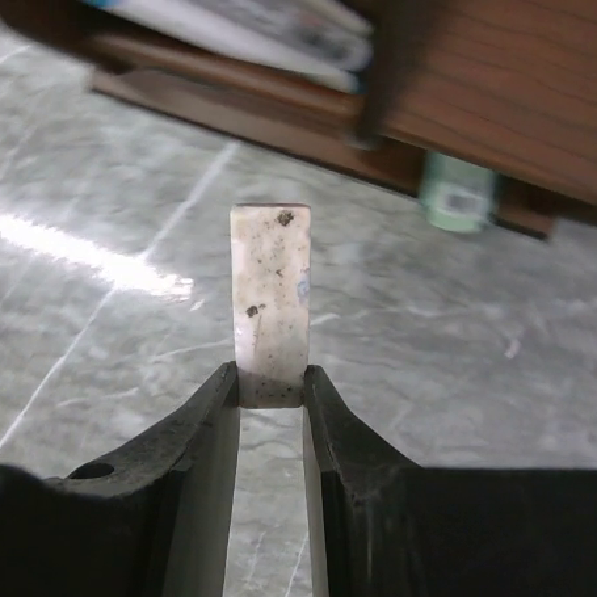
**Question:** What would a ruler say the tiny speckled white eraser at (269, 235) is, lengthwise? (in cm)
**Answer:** 5.5cm

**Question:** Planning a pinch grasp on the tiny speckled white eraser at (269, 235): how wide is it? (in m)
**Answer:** 0.020m

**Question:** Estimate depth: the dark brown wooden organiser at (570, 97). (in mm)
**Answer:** 128mm

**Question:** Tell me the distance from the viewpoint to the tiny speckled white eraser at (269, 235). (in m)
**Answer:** 0.127m

